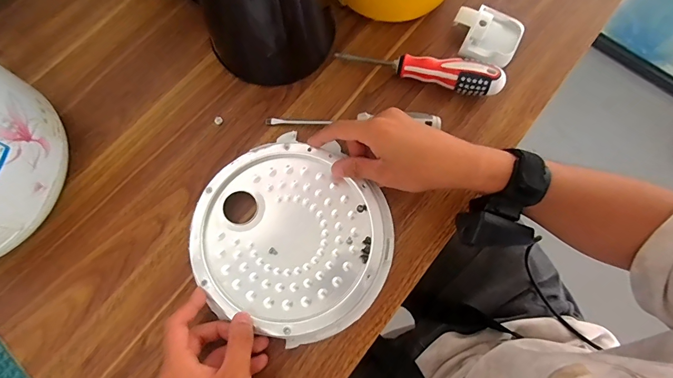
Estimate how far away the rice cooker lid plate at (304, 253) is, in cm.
36.3
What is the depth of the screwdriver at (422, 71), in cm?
41.4
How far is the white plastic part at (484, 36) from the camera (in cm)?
43.8
